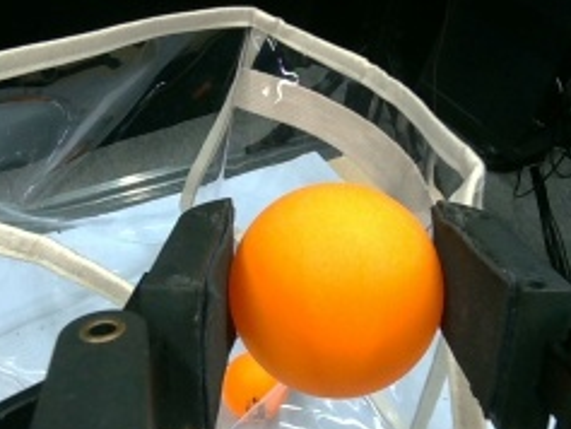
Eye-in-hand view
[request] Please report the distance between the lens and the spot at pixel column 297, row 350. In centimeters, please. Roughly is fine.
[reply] Approximately 9cm.
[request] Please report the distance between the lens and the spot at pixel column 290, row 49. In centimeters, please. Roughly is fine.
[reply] Approximately 30cm.
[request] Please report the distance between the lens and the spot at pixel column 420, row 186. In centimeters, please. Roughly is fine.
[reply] Approximately 24cm.
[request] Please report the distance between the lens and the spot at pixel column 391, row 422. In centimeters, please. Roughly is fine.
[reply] Approximately 33cm.
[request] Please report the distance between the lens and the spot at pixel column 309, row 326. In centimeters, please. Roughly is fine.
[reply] Approximately 9cm.
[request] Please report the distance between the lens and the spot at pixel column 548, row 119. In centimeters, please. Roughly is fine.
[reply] Approximately 157cm.
